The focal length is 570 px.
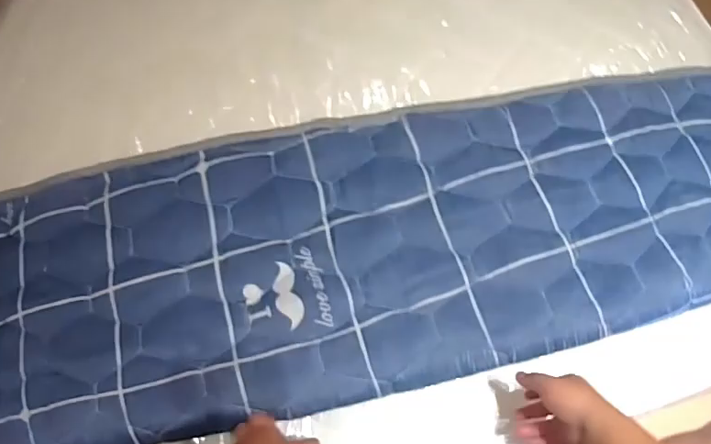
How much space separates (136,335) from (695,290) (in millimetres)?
768

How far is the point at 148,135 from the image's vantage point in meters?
0.864

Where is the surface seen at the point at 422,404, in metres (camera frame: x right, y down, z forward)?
(0.081, 0.228, 0.679)

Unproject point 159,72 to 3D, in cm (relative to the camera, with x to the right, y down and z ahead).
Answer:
(-33.9, -25.8, 90.7)

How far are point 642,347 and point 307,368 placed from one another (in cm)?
55.0

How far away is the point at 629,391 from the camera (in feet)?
2.648

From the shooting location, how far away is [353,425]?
66.8cm

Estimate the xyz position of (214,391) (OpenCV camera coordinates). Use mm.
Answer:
(-172, 199, 642)

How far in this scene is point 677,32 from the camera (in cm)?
94.4

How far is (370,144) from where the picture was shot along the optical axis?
80.3 centimetres

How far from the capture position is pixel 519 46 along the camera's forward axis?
0.925 m

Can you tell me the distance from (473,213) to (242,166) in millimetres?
329

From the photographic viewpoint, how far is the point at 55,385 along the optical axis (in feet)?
2.073

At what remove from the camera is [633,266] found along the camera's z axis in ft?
2.330

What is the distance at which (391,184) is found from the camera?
0.778 m
